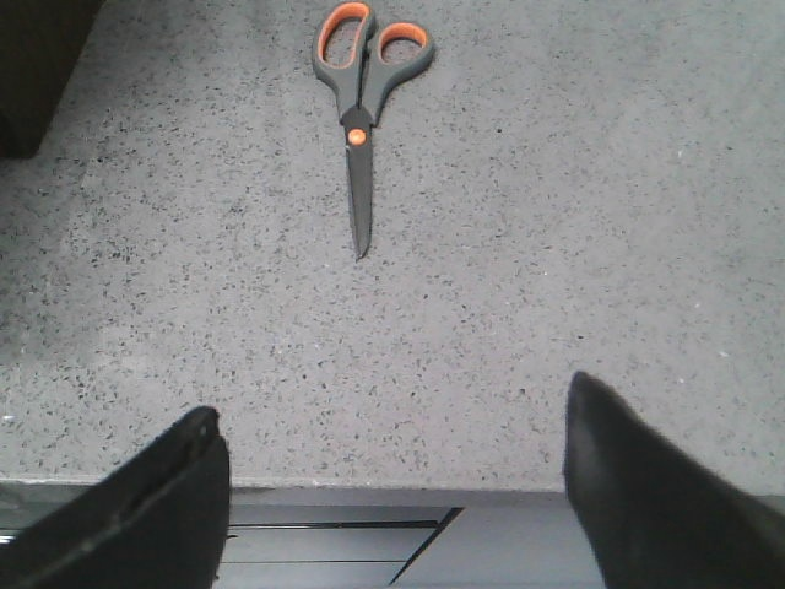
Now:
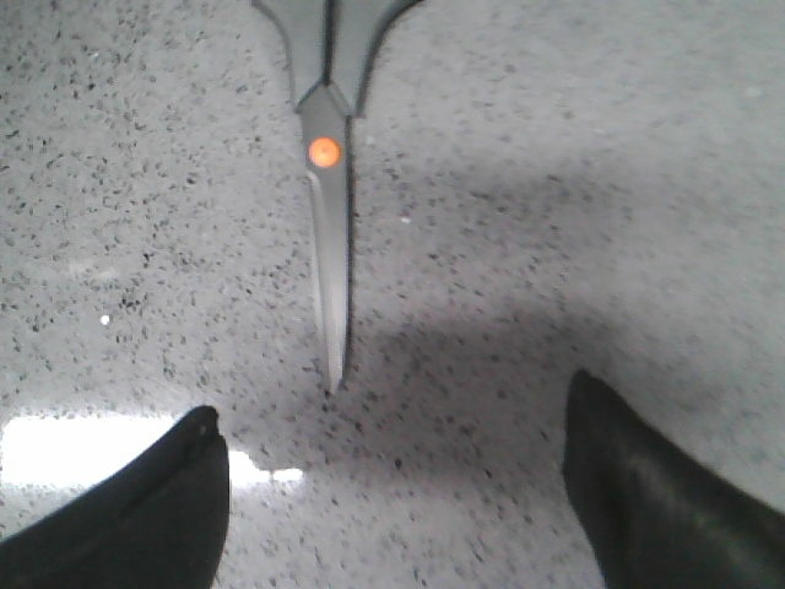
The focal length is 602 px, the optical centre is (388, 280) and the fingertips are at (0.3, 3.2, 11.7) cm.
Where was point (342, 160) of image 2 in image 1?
[368, 140]
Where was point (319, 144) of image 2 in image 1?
[353, 131]
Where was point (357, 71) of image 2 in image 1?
[377, 103]
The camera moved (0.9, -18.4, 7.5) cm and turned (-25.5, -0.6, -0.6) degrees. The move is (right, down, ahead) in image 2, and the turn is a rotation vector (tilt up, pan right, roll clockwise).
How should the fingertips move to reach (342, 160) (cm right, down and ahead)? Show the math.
Match in image 1: (368, 140)
Lens distortion: small
Corrected for the turn = (368, 140) rotated by (25.5, 0.6, 0.6) degrees = (374, -201)
Shift in y = -201 - 160 = -361 px
Pixels from centre = -201 - 280 = -481 px
Depth = (focal length × move down - pixels from centre × move ahead) / shift = (602 × (-18.4) - (-481) × 7.5) / (-361) = (-11076.8 - (-3607.5)) / (-361) = -7469.3 / (-361) = 20.7 cm
Right of the camera = (x - centre x) × depth / focal length = (342 - 388) × 20.7 / 602 = -1.6 cm
Down from the camera = (y - centre y) × depth / focal length = (160 - 280) × 20.7 / 602 = -4.1 cm
From the fingertips = (right, down, depth) - fingertips = (-1.6, -4.1, 20.7) - (0.3, 3.2, 11.7) = (-1.9, -7.3, 9.0) cm
If I closed now, would that point be between the fingertips? no
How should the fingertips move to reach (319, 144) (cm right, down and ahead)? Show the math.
Match in image 1: (353, 131)
Lens distortion: small
Corrected for the turn = (353, 131) rotated by (25.5, 0.6, 0.6) degrees = (355, -215)
Shift in y = -215 - 144 = -359 px
Pixels from centre = -215 - 280 = -495 px
Depth = (focal length × move down - pixels from centre × move ahead) / shift = (602 × (-18.4) - (-495) × 7.5) / (-359) = (-11076.8 - (-3712.5)) / (-359) = -7364.3 / (-359) = 20.5 cm
Right of the camera = (x - centre x) × depth / focal length = (319 - 388) × 20.5 / 602 = -2.3 cm
Down from the camera = (y - centre y) × depth / focal length = (144 - 280) × 20.5 / 602 = -4.6 cm
From the fingertips = (right, down, depth) - fingertips = (-2.3, -4.6, 20.5) - (0.3, 3.2, 11.7) = (-2.6, -7.8, 8.8) cm
If I closed now, would that point be between the fingertips? no
